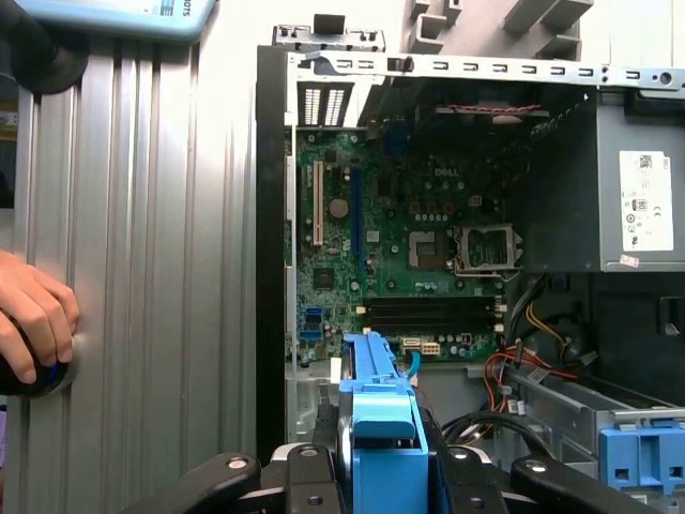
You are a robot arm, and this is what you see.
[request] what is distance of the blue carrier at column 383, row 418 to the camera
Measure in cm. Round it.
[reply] Roughly 12 cm from the viewpoint.
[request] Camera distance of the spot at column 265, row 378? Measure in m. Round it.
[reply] The camera is 0.28 m from the spot at column 265, row 378.
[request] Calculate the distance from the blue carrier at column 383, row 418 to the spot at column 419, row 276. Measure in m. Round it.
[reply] Close to 0.34 m.
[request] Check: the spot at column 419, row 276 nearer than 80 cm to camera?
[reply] Yes.
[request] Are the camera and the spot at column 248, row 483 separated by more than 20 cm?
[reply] No.
